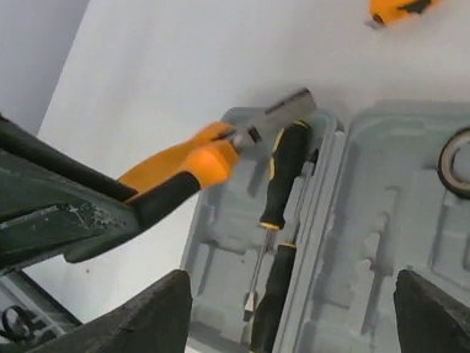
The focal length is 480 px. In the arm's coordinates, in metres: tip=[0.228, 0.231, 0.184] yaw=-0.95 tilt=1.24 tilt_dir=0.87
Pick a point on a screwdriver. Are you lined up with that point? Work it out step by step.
Screwdriver: pixel (271, 308)
Going straight down, the gripper lands at: (461, 315)
Gap right in the image ≈ -0.123 m
Gap up in the image ≈ 0.010 m
Image right, in the arm's axes = (cos(yaw), sin(yaw)) = (cos(-0.95), sin(-0.95)) = (0.582, -0.813)
Image up, in the arm's axes = (-sin(yaw), cos(yaw)) = (0.813, 0.582)
Move = gap right × image right + gap up × image up = -0.123 × (0.582, -0.813) + 0.010 × (0.813, 0.582) = (-0.063, 0.106) m
New position = tip + move = (0.228, 0.231) + (-0.063, 0.106) = (0.165, 0.337) m
Distance to move = √((-0.063)² + 0.106²) = 0.123 m
Lined up (within 0.02 m)? 0.123 ≥ 0.02, so no
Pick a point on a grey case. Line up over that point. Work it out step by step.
Grey case: pixel (380, 215)
Going straight down, the gripper lands at: (461, 315)
Gap right in the image ≈ -0.044 m
Gap up in the image ≈ 0.069 m
Image right, in the arm's axes = (cos(yaw), sin(yaw)) = (cos(-0.95), sin(-0.95)) = (0.582, -0.813)
Image up, in the arm's axes = (-sin(yaw), cos(yaw)) = (0.813, 0.582)
Move = gap right × image right + gap up × image up = -0.044 × (0.582, -0.813) + 0.069 × (0.813, 0.582) = (0.030, 0.076) m
New position = tip + move = (0.228, 0.231) + (0.030, 0.076) = (0.258, 0.307) m
Distance to move = √(0.030² + 0.076²) = 0.082 m
Already lined up (within 0.02 m)? 0.082 ≥ 0.02, so no
